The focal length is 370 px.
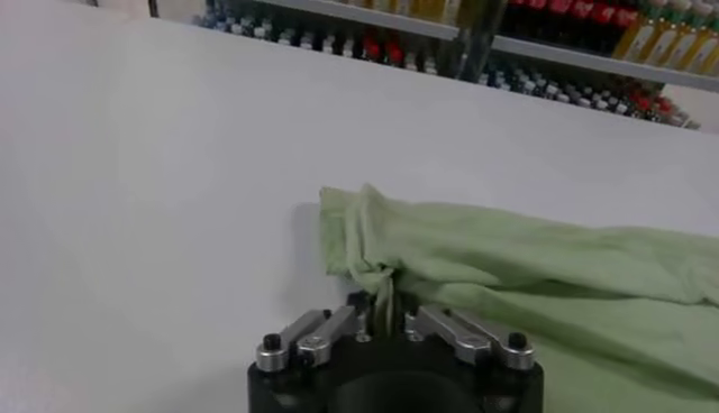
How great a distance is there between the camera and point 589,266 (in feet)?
0.93

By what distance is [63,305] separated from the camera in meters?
0.20

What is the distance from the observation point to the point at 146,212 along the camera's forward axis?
0.26 m

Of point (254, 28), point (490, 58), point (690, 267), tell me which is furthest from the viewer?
point (490, 58)

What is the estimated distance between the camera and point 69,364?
0.18 m

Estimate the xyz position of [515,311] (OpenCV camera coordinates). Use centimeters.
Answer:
(10.9, 6.9, 25.9)

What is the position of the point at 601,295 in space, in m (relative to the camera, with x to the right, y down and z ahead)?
(0.182, 0.063, 0.277)

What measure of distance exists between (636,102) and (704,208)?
115.6 cm

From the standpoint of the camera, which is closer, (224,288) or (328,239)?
(224,288)

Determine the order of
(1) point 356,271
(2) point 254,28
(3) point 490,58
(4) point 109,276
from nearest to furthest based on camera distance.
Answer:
(4) point 109,276
(1) point 356,271
(2) point 254,28
(3) point 490,58

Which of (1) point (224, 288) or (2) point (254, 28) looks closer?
(1) point (224, 288)

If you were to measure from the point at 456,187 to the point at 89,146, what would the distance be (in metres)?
0.32

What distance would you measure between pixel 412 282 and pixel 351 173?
0.404 ft

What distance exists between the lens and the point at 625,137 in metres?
0.53

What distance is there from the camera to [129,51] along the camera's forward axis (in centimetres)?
44.7

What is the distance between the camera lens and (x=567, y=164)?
1.428 feet

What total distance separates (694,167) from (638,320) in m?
0.37

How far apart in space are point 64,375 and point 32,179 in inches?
6.56

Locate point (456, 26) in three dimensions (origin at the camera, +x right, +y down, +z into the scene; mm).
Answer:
(306, -587, 1163)

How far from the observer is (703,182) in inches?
18.42

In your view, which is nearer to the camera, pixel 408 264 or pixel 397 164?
pixel 408 264

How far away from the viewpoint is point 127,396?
17.3 centimetres

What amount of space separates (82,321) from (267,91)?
1.023 feet
